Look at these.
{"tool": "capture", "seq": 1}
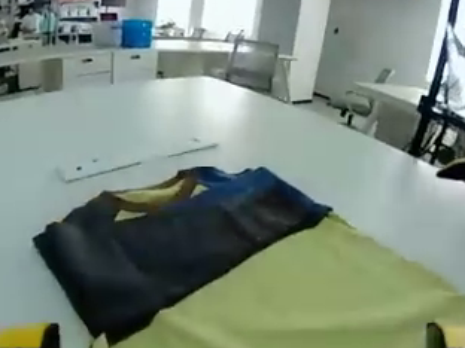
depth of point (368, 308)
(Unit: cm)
26 centimeters
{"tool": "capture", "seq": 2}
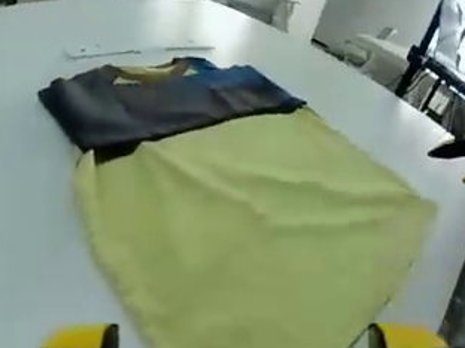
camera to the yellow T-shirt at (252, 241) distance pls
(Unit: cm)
23 centimeters
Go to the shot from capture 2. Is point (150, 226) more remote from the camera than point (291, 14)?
no
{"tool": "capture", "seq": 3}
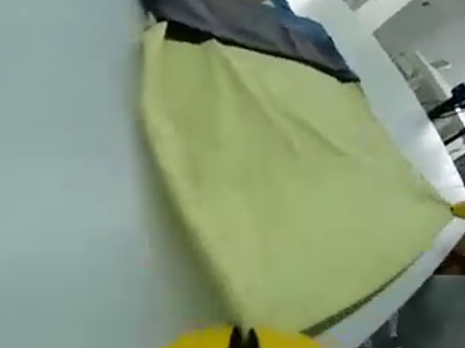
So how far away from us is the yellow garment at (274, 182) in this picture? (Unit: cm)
21 centimeters
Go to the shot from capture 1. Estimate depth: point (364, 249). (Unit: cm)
35 centimeters
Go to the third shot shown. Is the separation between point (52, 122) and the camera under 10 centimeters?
no
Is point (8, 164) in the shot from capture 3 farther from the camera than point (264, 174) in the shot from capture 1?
no
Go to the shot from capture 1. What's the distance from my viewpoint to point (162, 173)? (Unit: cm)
46 centimeters
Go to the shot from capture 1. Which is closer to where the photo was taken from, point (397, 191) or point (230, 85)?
point (397, 191)
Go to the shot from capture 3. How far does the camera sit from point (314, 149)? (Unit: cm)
25 centimeters
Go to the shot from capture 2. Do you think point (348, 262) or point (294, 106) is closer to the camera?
point (348, 262)
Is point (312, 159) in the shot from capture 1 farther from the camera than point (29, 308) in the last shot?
yes
